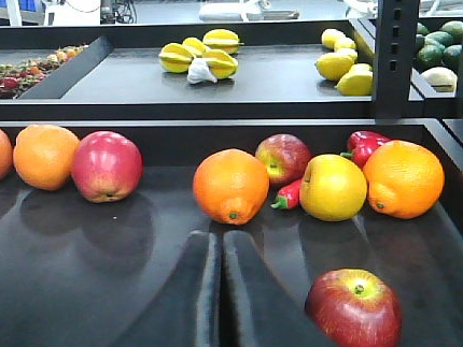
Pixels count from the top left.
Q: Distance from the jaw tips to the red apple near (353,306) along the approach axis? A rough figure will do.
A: 242 millimetres
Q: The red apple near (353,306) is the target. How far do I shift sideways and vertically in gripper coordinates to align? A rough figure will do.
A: Right by 102 millimetres, then down by 202 millimetres
